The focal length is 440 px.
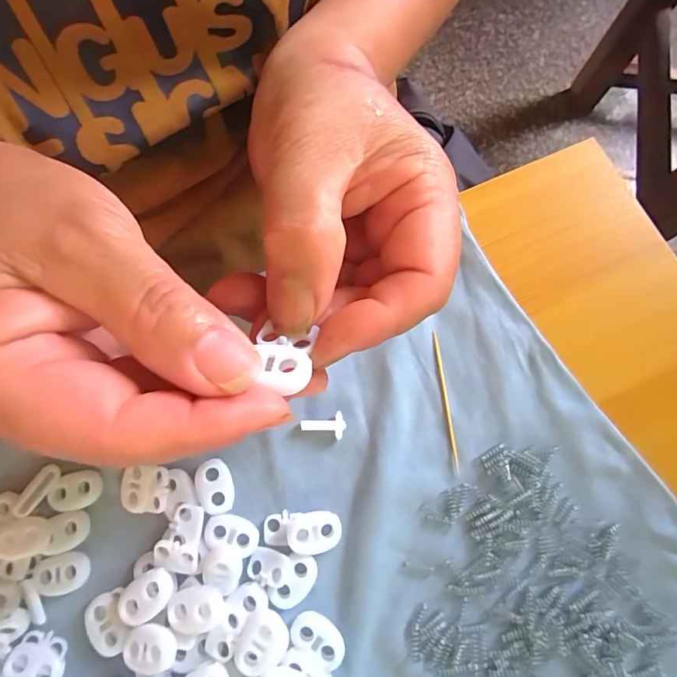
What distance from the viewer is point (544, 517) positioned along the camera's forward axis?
0.188 m

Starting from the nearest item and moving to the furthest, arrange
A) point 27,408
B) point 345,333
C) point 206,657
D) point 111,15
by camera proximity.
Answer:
point 27,408 → point 345,333 → point 111,15 → point 206,657

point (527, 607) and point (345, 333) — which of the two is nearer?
point (345, 333)

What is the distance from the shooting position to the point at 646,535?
0.186 m

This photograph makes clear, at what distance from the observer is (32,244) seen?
0.104 meters

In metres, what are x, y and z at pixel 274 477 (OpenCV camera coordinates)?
(-0.028, 0.059, 0.194)

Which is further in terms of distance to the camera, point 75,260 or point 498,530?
point 498,530

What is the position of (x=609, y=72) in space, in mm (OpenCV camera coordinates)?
(497, -492, 778)

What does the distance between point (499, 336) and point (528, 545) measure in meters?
0.086

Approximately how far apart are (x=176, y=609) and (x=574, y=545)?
0.160 m

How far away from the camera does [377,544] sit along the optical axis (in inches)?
7.31

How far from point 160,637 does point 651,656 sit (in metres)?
0.187

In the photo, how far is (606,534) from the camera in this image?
18.5 cm

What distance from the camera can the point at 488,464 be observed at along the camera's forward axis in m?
0.191

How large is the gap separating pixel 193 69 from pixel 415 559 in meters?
0.222

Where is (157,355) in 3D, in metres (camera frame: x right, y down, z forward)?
(-0.044, 0.004, 0.106)

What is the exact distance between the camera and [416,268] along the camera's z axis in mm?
123

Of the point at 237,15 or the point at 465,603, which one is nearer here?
the point at 237,15

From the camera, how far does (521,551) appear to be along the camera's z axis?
18.5 centimetres

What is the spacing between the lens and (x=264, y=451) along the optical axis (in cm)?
19.7

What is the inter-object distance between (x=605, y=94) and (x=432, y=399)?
92.7 centimetres

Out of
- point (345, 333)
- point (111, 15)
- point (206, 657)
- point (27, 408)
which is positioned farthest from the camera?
point (206, 657)

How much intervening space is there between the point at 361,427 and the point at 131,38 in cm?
18.1
